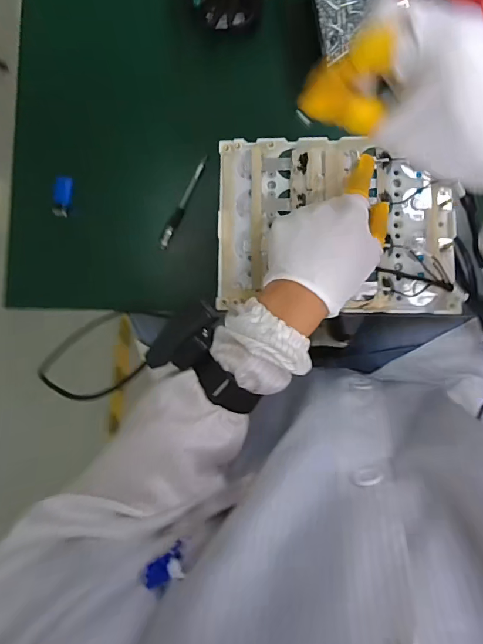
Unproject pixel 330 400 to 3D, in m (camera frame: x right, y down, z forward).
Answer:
(0.080, 0.065, 0.377)

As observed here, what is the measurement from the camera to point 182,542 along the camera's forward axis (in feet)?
1.005

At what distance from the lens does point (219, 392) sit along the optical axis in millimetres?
352

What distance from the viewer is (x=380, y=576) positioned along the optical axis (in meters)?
0.232

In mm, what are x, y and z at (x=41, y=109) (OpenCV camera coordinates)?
(-329, -352, 622)

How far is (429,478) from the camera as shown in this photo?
283 mm

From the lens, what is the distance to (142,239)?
834 millimetres

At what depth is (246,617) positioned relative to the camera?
23.0cm

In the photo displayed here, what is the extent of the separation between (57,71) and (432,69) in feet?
2.248

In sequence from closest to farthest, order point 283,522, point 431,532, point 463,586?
1. point 463,586
2. point 431,532
3. point 283,522

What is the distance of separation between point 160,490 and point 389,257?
290mm

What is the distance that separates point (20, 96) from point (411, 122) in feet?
2.062

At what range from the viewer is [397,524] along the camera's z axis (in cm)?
25.8

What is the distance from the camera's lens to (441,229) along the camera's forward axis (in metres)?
0.385

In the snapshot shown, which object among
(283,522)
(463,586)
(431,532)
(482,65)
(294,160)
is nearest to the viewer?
(482,65)

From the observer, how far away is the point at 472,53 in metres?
0.180

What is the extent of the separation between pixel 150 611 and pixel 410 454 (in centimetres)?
19.3

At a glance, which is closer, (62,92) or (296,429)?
(296,429)

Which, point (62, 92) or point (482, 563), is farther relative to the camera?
point (62, 92)

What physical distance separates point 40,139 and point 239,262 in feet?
1.497

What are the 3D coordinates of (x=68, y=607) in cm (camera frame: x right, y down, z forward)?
(-10.1, 16.2, 28.0)

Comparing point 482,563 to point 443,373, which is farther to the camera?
point 443,373

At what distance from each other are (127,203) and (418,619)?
76.4 cm
